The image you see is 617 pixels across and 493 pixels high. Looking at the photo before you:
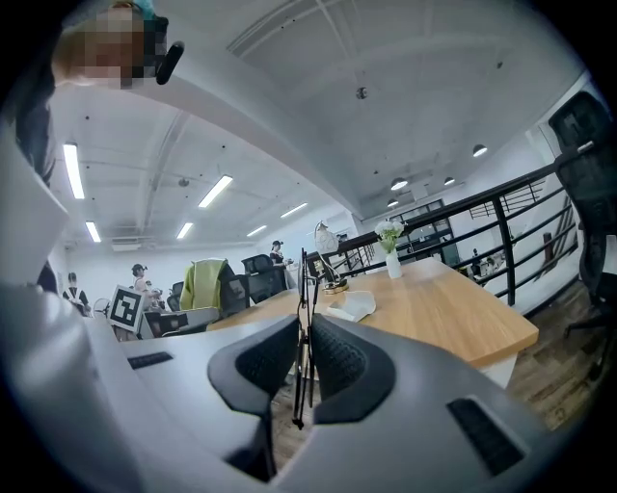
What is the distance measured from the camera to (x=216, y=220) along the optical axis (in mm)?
5229

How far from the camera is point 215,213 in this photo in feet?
15.748

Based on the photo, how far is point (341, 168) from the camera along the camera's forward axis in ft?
12.921

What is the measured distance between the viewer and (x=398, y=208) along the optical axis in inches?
230.22

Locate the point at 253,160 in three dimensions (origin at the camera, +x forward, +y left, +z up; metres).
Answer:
(3.242, 1.374, 2.098)

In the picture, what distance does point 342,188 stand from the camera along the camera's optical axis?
3529 millimetres

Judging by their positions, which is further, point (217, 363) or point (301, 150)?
point (301, 150)

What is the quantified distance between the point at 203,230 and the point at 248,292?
19.180 feet

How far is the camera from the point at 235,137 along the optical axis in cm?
242.5

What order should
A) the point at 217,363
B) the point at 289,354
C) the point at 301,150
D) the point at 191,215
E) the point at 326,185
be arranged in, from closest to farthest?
the point at 217,363, the point at 289,354, the point at 301,150, the point at 326,185, the point at 191,215

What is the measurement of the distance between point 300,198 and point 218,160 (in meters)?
3.446

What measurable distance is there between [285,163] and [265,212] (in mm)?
4663

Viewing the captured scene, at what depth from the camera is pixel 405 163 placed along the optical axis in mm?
4062

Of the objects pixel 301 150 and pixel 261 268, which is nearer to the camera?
pixel 261 268

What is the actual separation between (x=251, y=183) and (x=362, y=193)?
4.200 meters

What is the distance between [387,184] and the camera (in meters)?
5.292

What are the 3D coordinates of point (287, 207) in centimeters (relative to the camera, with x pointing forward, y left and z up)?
(598.2, 84.0, 152.0)
